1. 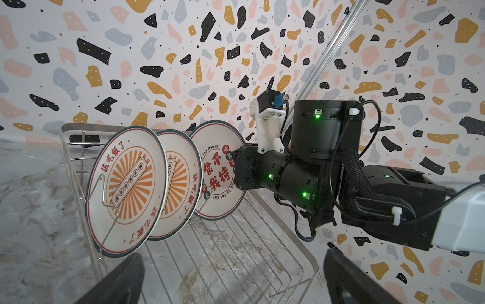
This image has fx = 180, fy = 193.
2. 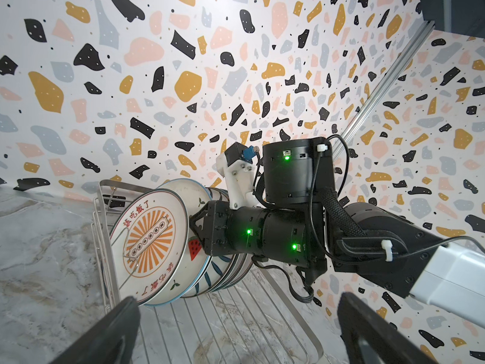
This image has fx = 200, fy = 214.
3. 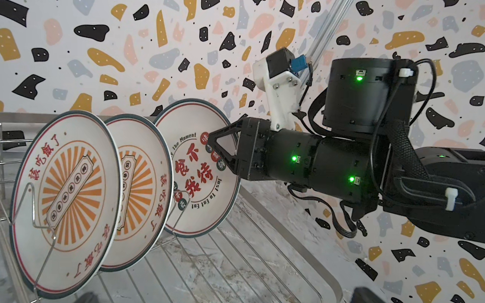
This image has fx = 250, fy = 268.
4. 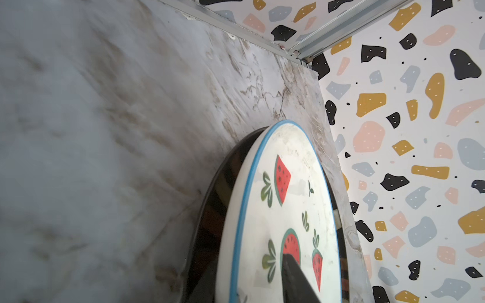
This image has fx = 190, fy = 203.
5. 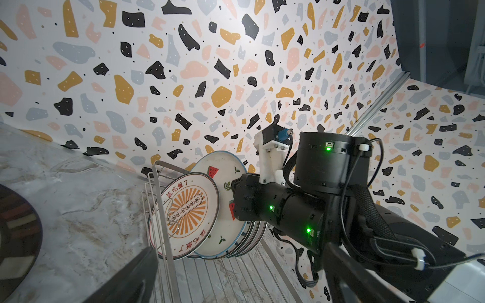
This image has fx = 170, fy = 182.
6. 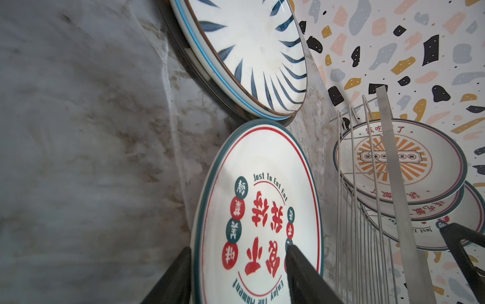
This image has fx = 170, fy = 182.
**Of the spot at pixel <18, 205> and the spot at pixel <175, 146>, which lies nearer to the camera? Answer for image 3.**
the spot at pixel <18, 205>

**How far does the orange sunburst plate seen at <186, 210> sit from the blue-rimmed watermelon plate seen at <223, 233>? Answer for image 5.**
4.1 inches

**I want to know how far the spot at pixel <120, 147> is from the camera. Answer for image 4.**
4.2 inches

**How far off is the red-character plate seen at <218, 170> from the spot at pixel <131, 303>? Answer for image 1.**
12.6 inches

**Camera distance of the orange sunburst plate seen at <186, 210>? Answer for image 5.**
15.2 inches

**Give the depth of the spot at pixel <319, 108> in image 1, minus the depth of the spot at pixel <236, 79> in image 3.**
-18.1 inches

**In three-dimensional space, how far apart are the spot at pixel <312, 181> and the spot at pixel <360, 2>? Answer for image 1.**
29.9 inches

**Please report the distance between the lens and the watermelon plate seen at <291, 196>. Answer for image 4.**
6.0 inches

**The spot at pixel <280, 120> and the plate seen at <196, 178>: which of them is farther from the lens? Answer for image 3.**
the plate seen at <196, 178>

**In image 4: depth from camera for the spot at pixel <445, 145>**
12.3 inches

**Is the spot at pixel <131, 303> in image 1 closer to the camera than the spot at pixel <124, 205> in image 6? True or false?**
true

